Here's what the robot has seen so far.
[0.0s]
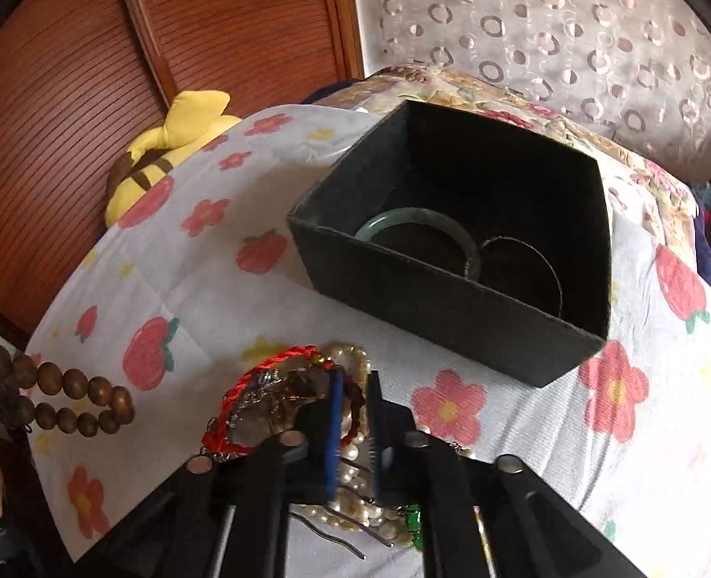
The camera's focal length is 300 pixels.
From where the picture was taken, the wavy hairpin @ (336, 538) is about 93 mm away.
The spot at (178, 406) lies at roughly 133 mm from the camera.
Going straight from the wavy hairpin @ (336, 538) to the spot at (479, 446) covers 74 mm.
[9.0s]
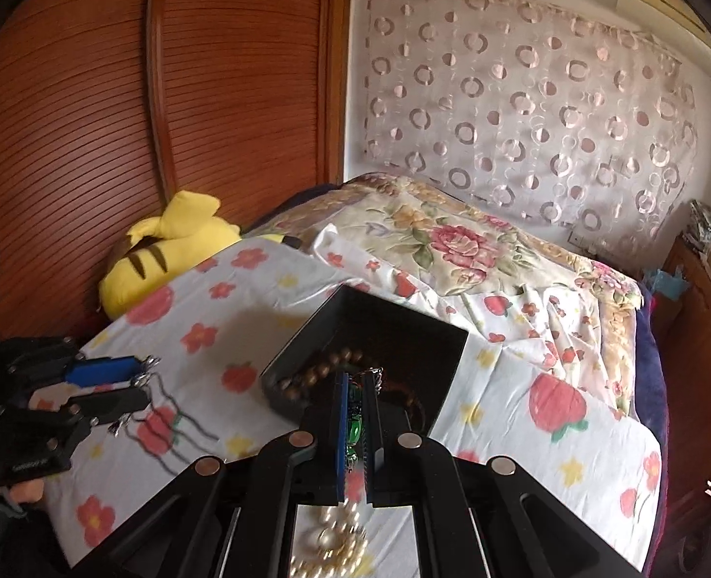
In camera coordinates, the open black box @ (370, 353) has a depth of 295 mm.
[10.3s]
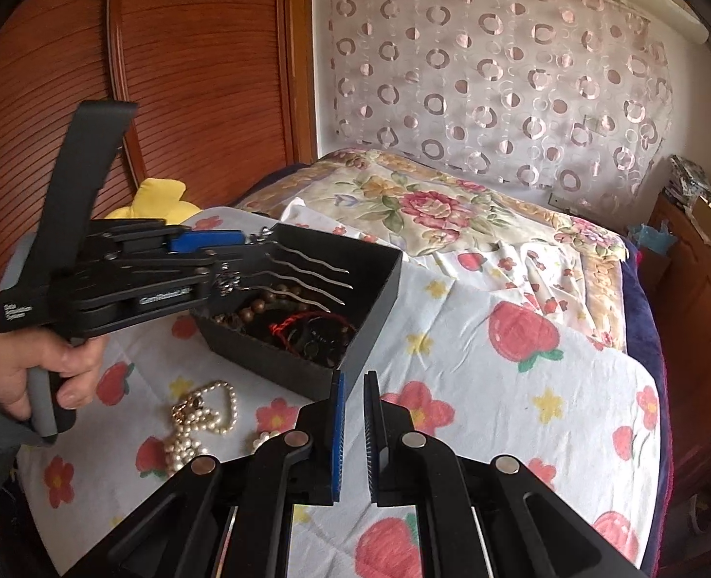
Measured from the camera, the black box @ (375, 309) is 210 mm away.
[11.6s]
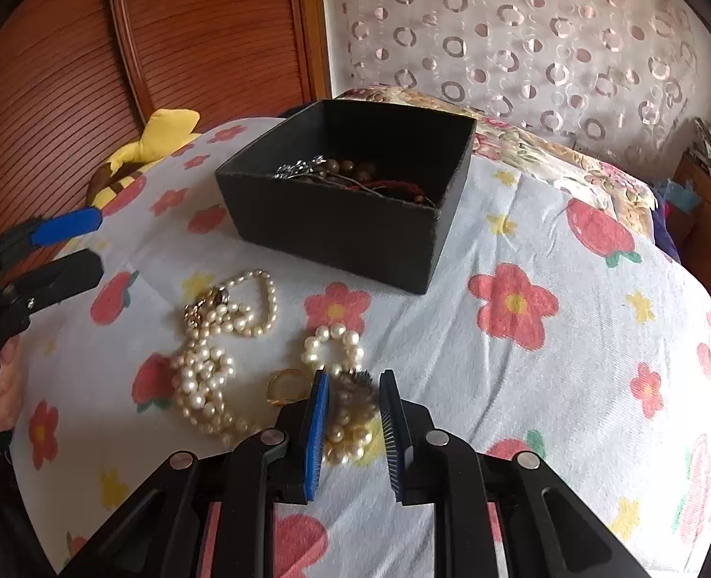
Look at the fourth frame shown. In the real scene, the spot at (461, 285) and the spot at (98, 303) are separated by 261 mm, point to point.
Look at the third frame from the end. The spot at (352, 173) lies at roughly 2276 mm from the camera.
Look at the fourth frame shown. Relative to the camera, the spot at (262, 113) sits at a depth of 948 mm.
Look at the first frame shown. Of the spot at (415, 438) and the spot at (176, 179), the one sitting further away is the spot at (176, 179).
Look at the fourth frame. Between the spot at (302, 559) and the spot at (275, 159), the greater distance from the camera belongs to the spot at (275, 159).
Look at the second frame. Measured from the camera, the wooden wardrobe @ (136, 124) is 554 mm away.
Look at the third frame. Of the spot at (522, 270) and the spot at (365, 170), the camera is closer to the spot at (522, 270).
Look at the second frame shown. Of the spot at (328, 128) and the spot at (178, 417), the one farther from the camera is the spot at (328, 128).
